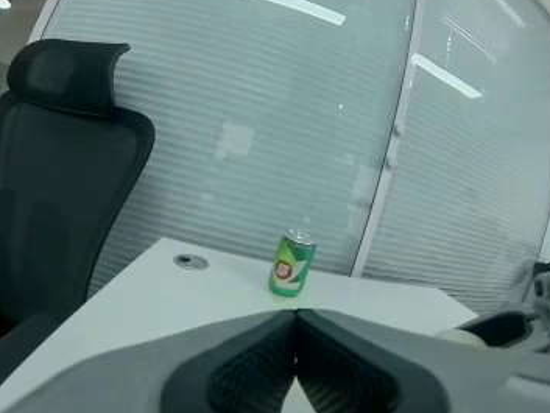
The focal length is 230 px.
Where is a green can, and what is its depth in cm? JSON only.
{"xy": [295, 251], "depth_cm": 38.7}
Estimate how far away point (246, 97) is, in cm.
54.5
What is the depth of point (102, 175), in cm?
37.3
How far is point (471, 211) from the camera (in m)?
0.729
